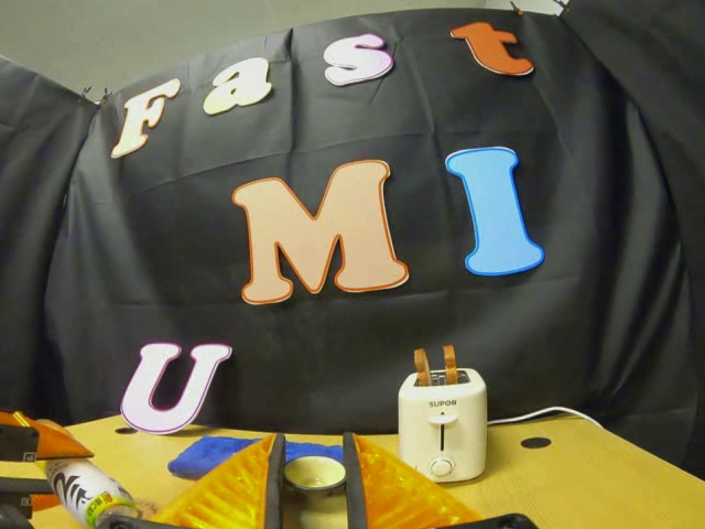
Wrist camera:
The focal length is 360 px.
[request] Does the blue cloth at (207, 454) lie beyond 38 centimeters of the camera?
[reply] yep
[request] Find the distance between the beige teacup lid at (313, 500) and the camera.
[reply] 3.9 inches
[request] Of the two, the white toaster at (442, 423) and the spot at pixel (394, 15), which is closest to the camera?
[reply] the white toaster at (442, 423)
